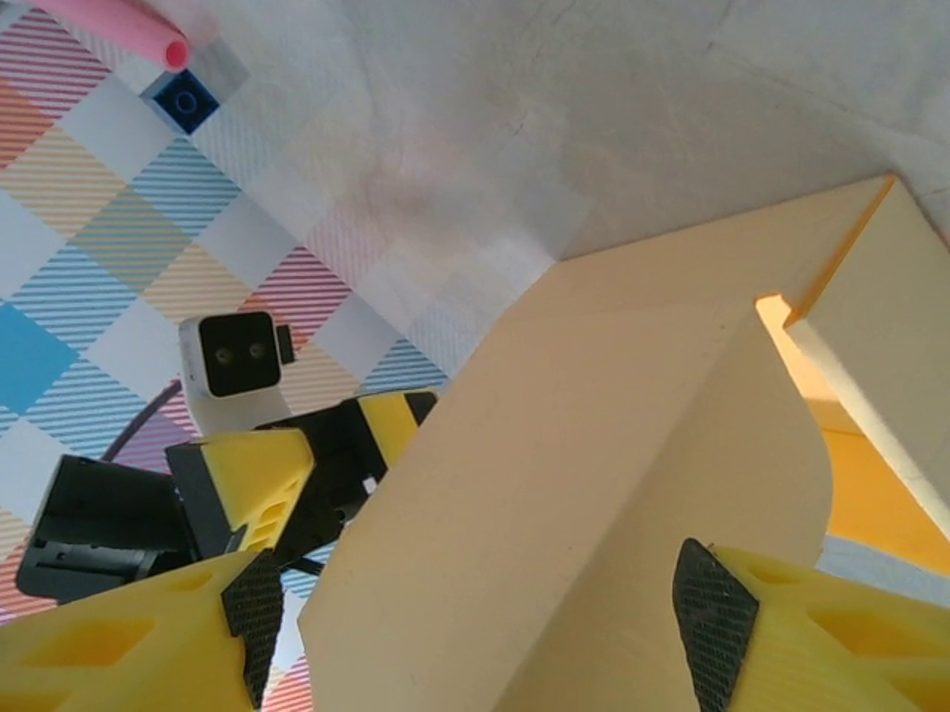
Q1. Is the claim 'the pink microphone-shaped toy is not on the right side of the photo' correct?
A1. yes

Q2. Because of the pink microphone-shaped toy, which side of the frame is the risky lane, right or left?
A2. left

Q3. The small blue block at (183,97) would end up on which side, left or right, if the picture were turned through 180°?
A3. right

